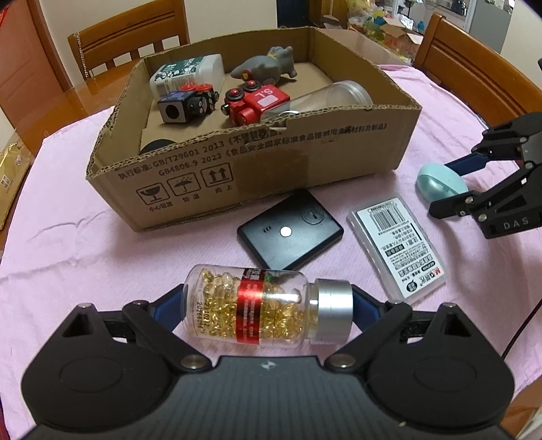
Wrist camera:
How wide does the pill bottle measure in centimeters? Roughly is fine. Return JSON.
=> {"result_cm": 4}
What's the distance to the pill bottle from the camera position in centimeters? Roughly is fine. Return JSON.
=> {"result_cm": 12}
